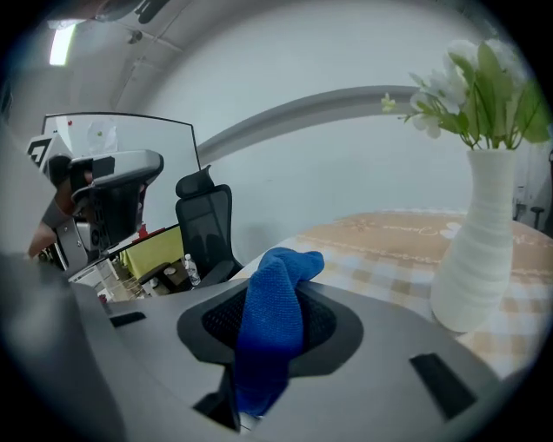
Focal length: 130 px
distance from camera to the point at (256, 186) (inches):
42.7
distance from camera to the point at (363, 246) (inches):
11.1
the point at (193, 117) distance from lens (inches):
35.1
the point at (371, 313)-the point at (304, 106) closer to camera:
point at (371, 313)
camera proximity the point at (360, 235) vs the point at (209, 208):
point at (360, 235)
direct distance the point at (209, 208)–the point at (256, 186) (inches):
19.2
